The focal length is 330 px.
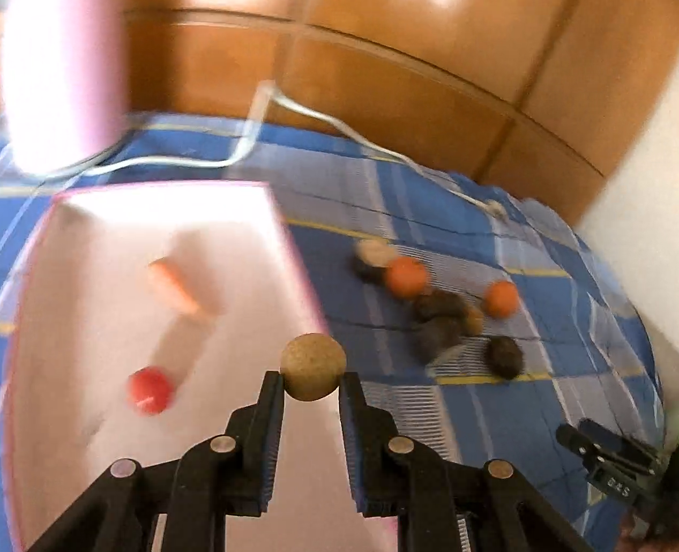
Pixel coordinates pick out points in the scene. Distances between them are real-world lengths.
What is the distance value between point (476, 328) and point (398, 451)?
0.782 ft

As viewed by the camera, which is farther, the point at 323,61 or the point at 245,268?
the point at 323,61

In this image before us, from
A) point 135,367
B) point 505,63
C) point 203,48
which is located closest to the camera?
point 135,367

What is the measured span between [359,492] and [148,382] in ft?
0.425

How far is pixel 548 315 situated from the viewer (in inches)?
14.46

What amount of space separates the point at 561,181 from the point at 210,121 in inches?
27.16

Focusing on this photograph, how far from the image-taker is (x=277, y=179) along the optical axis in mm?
343

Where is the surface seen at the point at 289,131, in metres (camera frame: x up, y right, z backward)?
(0.201, -0.065, -0.422)

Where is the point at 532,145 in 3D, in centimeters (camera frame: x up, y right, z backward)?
(25.1, 37.3, -51.7)

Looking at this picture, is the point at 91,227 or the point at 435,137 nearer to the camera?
the point at 91,227

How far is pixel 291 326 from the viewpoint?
0.724 feet

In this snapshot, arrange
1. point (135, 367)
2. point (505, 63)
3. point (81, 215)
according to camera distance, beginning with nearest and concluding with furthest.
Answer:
point (135, 367) < point (81, 215) < point (505, 63)

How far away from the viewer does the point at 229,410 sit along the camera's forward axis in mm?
168

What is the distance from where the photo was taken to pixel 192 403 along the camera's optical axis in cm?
16.3

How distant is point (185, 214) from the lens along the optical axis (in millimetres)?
258

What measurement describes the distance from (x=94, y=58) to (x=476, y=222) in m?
0.481

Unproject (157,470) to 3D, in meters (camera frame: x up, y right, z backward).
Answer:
(-0.045, -0.041, -0.058)

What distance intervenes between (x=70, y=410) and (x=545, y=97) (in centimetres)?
72.4

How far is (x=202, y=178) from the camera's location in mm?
304

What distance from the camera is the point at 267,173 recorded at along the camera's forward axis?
346mm

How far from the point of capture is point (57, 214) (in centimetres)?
18.9

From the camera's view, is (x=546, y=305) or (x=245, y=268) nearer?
(x=245, y=268)

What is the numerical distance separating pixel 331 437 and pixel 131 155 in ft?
1.124
